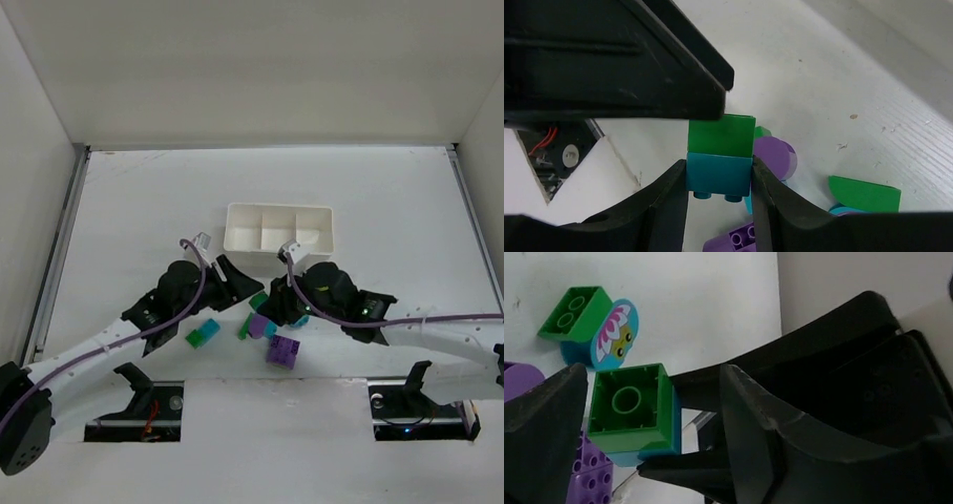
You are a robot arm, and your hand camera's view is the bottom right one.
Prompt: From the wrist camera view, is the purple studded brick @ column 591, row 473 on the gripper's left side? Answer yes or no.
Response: Yes.

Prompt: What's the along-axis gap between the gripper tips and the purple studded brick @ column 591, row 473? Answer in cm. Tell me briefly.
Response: 1.4 cm or so.

